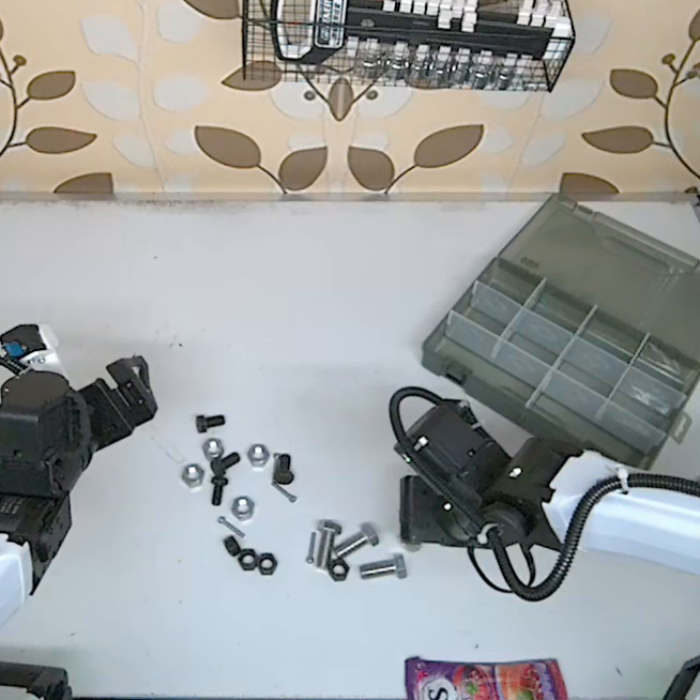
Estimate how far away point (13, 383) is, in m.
0.669
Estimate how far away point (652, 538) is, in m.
0.536
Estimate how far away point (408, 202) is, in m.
1.229
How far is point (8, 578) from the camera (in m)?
0.562
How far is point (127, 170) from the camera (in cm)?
122.5
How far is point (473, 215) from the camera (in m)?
1.215
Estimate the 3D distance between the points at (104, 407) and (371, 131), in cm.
61.1
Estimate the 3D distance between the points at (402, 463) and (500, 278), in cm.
47.5
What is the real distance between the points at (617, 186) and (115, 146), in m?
0.791
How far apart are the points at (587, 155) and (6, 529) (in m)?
0.973
